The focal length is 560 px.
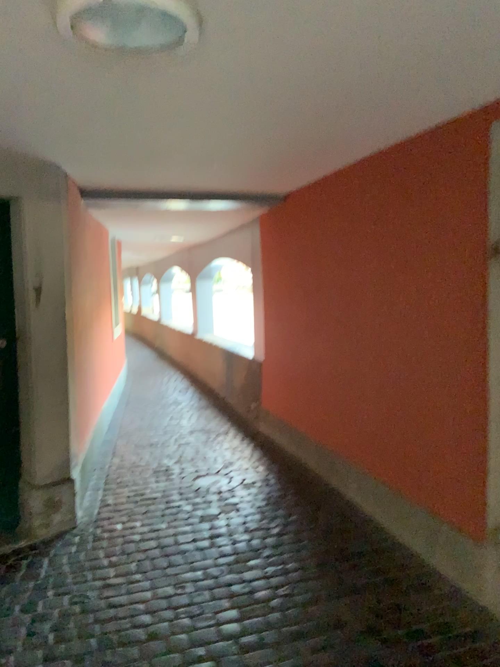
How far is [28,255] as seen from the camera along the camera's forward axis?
3062 mm

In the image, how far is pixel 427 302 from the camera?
271 cm

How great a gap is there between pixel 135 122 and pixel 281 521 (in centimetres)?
228

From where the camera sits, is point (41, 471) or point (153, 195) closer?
point (41, 471)

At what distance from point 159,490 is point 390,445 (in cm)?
159

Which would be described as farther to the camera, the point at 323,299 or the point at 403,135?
the point at 323,299

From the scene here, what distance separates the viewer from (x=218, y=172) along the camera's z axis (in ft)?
10.9

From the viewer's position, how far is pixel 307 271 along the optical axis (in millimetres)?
4059

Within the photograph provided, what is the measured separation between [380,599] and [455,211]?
5.75 feet

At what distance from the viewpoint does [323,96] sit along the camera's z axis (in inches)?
80.7

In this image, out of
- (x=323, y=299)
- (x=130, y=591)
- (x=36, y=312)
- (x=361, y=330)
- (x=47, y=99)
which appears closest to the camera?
(x=47, y=99)

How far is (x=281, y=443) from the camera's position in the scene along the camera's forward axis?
4652mm

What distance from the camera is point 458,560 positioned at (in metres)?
2.51

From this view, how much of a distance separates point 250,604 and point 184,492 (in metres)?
1.31

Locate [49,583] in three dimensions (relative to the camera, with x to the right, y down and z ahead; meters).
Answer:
(-0.95, 1.22, 2.64)

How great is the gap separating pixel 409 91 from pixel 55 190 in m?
1.93

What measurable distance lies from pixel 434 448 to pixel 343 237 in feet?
4.71

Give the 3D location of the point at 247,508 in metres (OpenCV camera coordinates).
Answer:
(-0.01, 1.11, 3.41)

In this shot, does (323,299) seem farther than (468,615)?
Yes

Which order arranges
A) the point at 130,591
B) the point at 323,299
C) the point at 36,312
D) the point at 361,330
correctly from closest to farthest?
the point at 130,591, the point at 36,312, the point at 361,330, the point at 323,299

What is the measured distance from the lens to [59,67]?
1.73 metres

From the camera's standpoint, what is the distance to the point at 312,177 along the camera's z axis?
3.62 metres

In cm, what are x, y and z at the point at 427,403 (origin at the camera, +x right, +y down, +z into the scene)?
(88, 38, 275)
